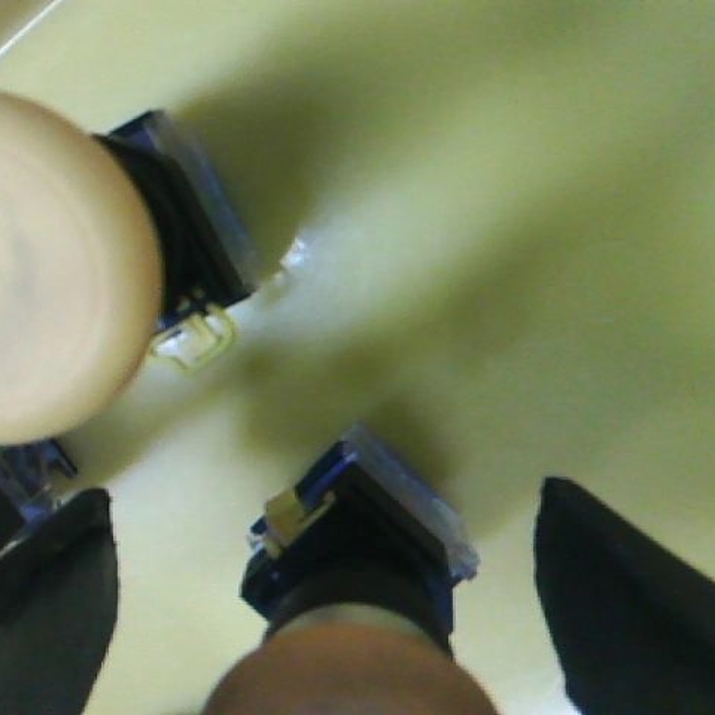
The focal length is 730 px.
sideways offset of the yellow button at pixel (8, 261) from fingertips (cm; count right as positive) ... -3.5
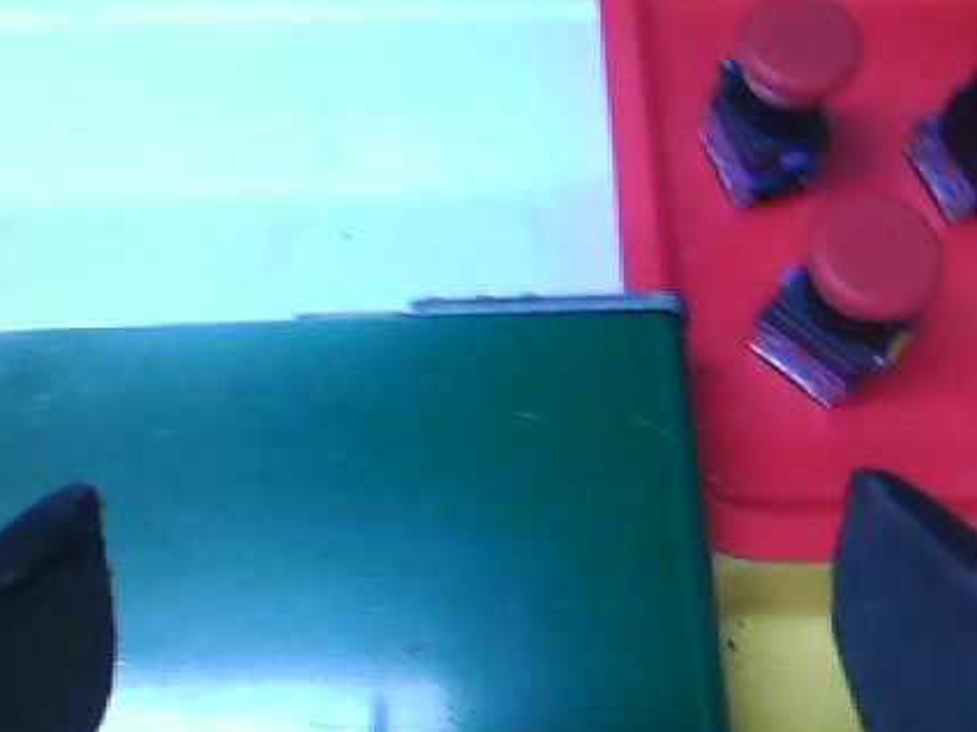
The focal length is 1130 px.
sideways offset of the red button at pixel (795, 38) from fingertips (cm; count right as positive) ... +9.4
